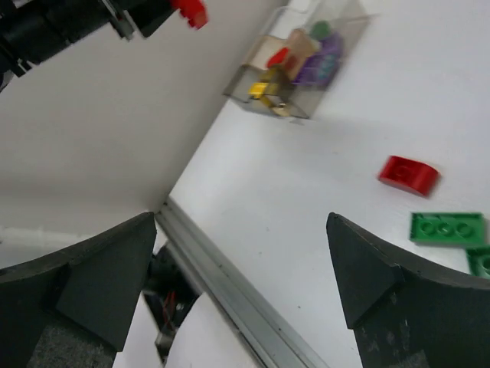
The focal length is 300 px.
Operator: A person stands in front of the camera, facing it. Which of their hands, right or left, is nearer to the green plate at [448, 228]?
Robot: Left.
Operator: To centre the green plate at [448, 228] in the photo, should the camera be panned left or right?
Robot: Right.
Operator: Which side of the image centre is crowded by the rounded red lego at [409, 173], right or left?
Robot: Right.
